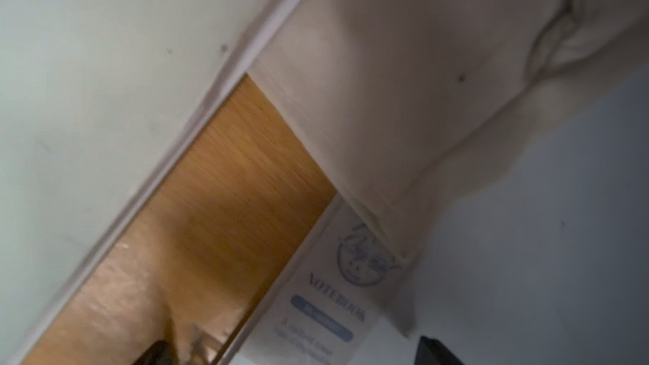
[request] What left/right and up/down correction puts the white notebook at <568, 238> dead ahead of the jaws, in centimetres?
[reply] Right by 10 cm and up by 3 cm.
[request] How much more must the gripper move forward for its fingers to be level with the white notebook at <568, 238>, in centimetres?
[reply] 2 cm.
